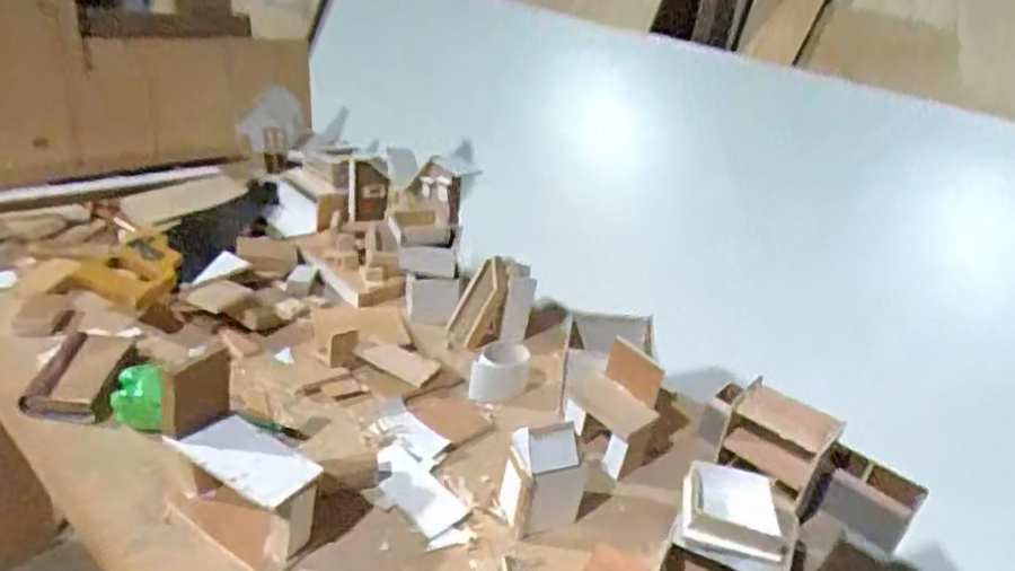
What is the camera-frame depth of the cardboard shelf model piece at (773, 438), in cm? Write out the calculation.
Edges: (733, 399), (828, 450)
Real size across the line of sight ≈ 9.6 cm
Size in pixels = √((828 - 733)² + (450 - 399)²) = 108 px
Focal length ≈ 710 px
Depth = focal length · real size / size in pixels = 710 · 9.6 / 108 = 63.1 cm
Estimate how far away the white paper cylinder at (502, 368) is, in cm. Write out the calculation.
Edges: (470, 372), (528, 372)
Real size across the line of sight ≈ 6.3 cm
Size in pixels = 528 - 470 = 58 px
Depth = focal length · real size / size in pixels = 710 · 6.3 / 58 = 77.1 cm
